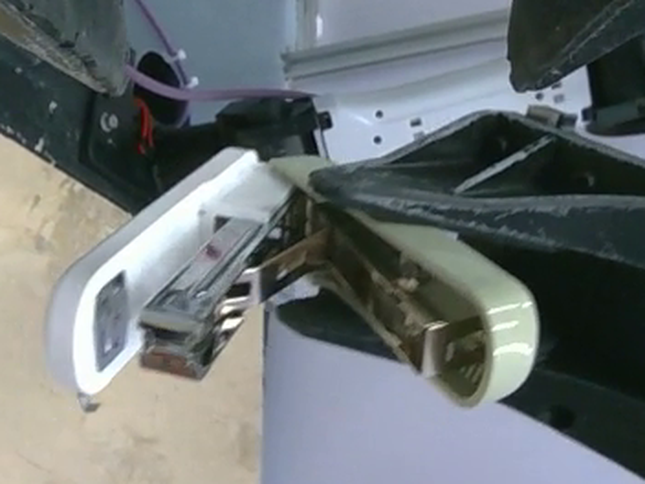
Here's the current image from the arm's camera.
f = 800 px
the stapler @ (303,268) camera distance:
20.8 cm
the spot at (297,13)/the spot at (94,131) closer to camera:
The spot at (94,131)
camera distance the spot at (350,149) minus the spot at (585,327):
33.2 cm
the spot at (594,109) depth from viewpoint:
56.1 cm
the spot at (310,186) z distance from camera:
21.2 cm
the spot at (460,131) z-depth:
23.7 cm
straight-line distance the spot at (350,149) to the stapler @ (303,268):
36.6 cm
